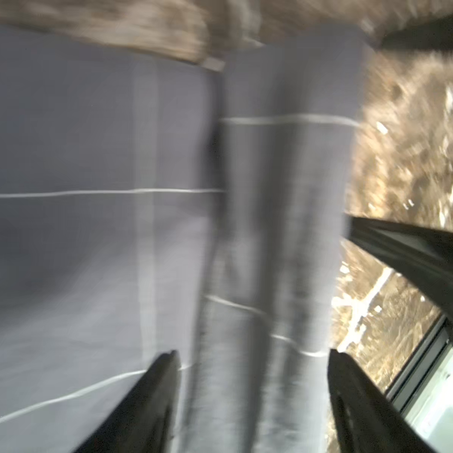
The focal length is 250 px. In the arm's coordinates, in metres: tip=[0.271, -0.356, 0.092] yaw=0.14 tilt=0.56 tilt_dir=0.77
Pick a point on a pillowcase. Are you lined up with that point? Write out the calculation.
Pillowcase: at (35, 195)
Spot straight below the gripper: (204, 292)
Error right in the image ≈ -0.075 m
Error up in the image ≈ 0.059 m
Image right, in the arm's axes = (cos(yaw), sin(yaw)) = (cos(0.14), sin(0.14)) = (0.990, 0.140)
Image up, in the arm's axes = (-sin(yaw), cos(yaw)) = (-0.140, 0.990)
Move = error right × image right + error up × image up = -0.075 × (0.990, 0.140) + 0.059 × (-0.140, 0.990) = (-0.083, 0.048) m
Target = tip + move = (0.271, -0.356) + (-0.083, 0.048) = (0.188, -0.308) m
Length of the move = √((-0.083)² + 0.048²) = 0.096 m
Lined up (within 0.02 m)? 0.096 ≥ 0.02, so no
